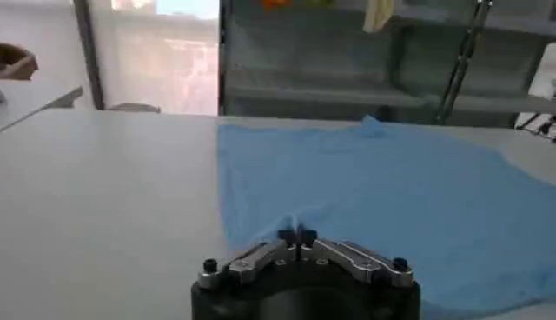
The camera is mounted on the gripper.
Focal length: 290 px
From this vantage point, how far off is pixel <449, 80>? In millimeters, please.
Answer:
1196 millimeters.
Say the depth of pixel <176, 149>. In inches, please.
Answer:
That's 18.7 inches.
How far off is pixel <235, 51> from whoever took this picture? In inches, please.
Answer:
Close to 56.3 inches.
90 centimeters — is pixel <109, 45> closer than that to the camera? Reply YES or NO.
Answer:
NO.
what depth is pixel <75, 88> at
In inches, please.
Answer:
Estimated at 28.2 inches.
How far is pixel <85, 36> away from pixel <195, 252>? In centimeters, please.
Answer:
Around 170.3 centimeters, point to point.
